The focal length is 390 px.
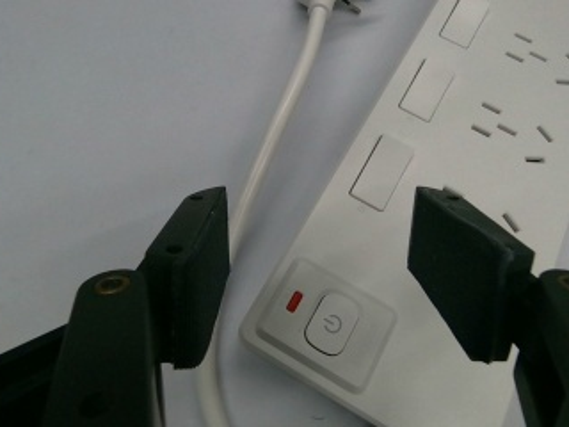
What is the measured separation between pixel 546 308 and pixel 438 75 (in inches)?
4.74

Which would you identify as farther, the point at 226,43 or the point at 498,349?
the point at 226,43

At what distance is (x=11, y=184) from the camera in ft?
0.530

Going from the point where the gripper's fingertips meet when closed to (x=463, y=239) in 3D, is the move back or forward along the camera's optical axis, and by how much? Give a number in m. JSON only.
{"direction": "back", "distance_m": 0.029}

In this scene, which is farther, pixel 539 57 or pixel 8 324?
pixel 539 57

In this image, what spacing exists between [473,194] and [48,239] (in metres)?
0.165

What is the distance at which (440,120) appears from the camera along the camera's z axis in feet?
0.497

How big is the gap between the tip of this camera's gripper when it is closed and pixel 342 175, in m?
0.035

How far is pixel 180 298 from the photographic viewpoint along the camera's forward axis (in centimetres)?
7.3

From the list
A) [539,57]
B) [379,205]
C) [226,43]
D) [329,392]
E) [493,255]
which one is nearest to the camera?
[493,255]

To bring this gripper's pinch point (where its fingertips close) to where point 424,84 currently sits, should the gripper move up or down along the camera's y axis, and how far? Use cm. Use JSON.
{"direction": "up", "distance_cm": 5.5}

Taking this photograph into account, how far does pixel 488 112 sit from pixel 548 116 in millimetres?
26

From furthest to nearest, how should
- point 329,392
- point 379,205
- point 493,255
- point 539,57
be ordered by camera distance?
1. point 539,57
2. point 379,205
3. point 329,392
4. point 493,255

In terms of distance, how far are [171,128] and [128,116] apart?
0.020 metres

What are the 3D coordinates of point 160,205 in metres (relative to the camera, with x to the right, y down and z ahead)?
(-0.051, -0.003, 0.161)

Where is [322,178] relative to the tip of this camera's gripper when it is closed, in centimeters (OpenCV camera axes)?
(0.4, -1.7, 5.8)

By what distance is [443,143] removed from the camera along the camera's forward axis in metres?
0.148

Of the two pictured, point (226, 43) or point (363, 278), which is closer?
point (363, 278)

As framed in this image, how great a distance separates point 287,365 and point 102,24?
183mm

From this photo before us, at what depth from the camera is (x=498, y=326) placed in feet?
0.240

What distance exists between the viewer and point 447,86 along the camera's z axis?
157 millimetres

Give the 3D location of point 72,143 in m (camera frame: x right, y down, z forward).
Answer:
(-0.092, -0.030, 0.169)

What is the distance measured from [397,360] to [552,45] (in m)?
0.154

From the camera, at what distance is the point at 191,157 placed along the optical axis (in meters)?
0.169

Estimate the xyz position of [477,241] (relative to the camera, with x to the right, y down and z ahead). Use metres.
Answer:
(0.039, 0.006, 0.078)

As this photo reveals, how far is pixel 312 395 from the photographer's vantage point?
13.9cm

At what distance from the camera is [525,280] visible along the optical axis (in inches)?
2.84
